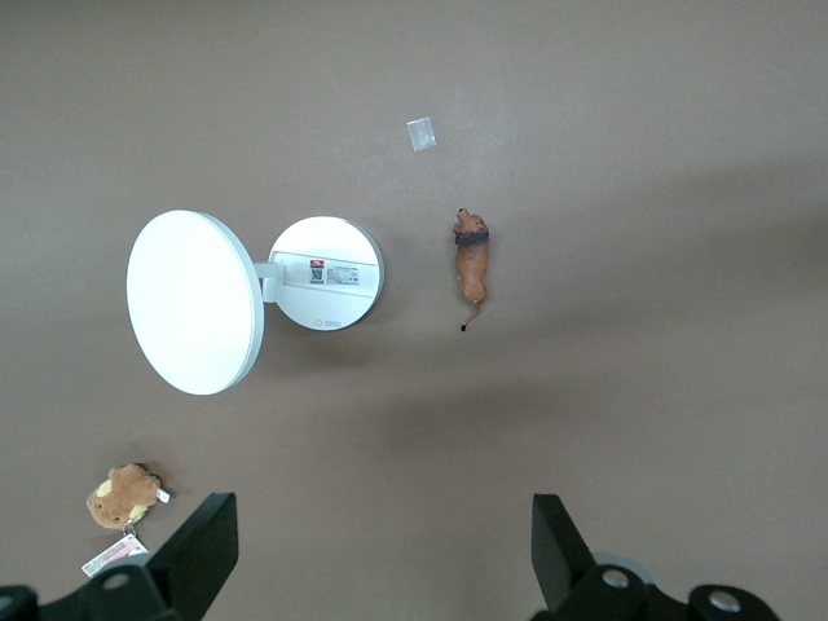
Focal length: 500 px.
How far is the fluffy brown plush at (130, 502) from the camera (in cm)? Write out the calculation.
Real size ≈ 5.9 cm
Opposite edges: (107, 480), (143, 515)
Apparent size = √((143 - 107)² + (515 - 480)²) = 50 px
Depth = focal length · real size / apparent size = 500 · 5.9 / 50 = 59.0 cm
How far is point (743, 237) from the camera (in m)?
0.513
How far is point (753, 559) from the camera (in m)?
0.571
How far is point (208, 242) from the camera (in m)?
0.301
